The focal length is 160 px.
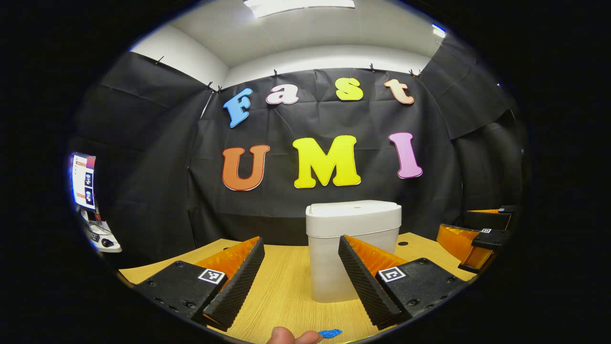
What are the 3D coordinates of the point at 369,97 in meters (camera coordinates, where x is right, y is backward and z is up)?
(0.403, -0.771, 0.542)

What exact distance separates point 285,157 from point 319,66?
34.24 inches

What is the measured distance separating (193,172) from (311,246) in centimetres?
85.8

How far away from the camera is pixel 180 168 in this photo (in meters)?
0.664

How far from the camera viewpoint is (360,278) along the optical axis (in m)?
0.079

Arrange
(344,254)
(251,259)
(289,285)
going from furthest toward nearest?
(289,285), (344,254), (251,259)

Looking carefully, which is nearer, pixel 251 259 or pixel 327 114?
pixel 251 259

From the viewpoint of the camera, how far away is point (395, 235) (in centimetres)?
21.8

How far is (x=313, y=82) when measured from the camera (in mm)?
822

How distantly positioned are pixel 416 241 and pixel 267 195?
787mm

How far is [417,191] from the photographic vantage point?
25.99 inches

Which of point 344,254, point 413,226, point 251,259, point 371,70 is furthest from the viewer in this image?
point 371,70

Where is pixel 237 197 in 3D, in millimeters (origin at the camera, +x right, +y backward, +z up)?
(-354, -748, -140)

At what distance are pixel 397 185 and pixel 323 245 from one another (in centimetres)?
63.6

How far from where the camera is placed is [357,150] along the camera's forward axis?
72.8 centimetres

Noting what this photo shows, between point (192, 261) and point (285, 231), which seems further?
point (285, 231)

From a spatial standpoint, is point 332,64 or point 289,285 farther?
point 332,64

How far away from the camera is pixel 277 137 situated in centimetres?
78.9

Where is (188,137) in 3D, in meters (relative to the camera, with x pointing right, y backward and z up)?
(-0.714, -0.720, 0.260)

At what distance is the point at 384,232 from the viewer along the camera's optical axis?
0.710 feet

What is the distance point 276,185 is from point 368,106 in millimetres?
728

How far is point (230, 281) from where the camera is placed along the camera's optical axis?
6.3 cm

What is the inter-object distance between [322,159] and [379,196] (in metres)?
0.353
